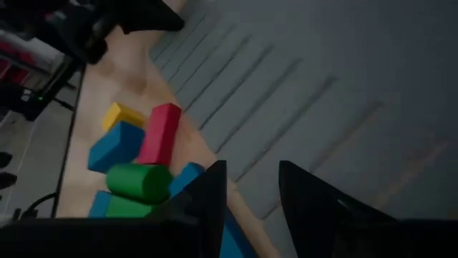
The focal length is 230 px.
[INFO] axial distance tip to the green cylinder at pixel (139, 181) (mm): 70
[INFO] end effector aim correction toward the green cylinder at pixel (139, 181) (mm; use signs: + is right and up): -87, -53
